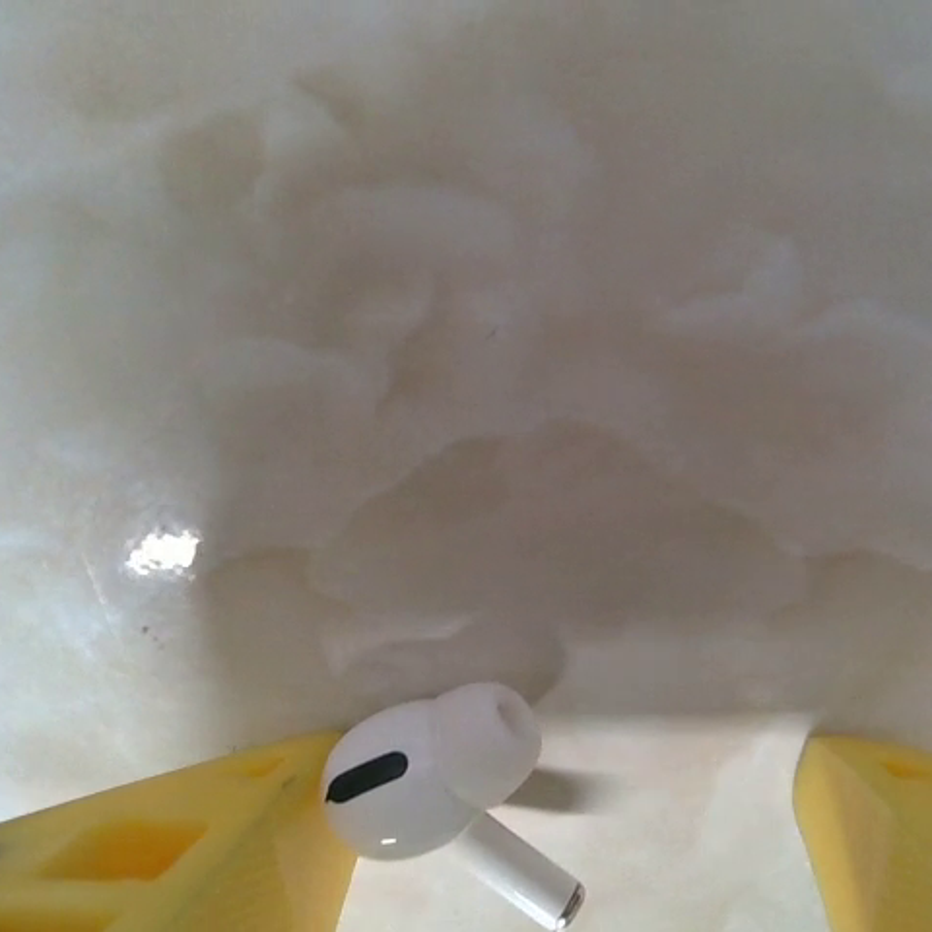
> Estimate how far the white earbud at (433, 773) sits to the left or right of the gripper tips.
0.6 inches to the left
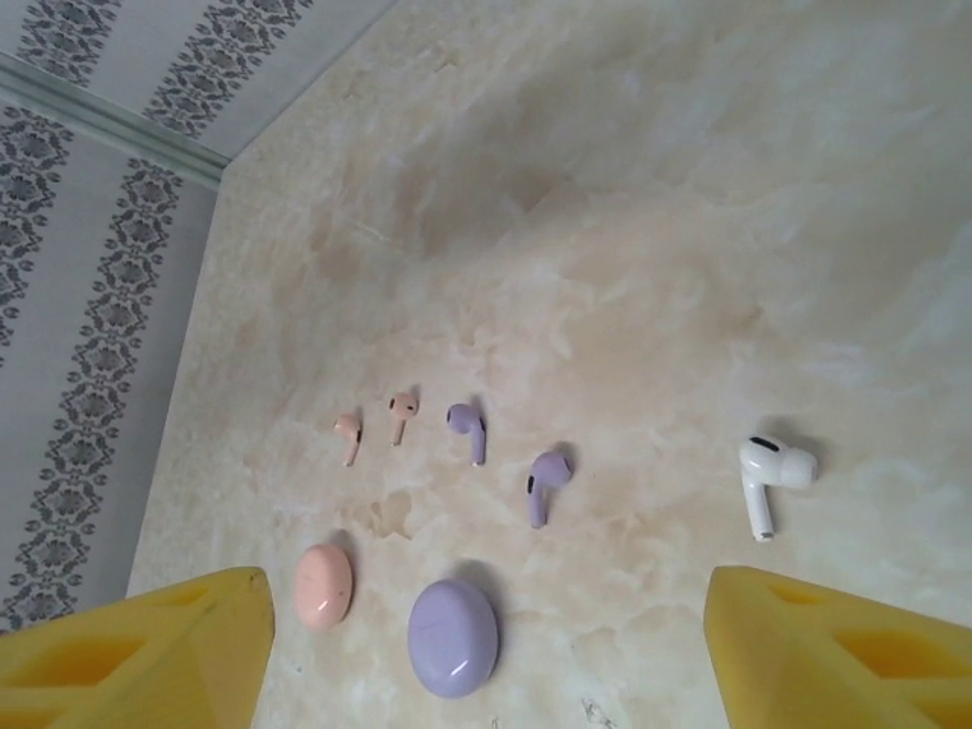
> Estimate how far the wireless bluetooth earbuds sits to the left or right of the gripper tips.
1.0 inches to the right
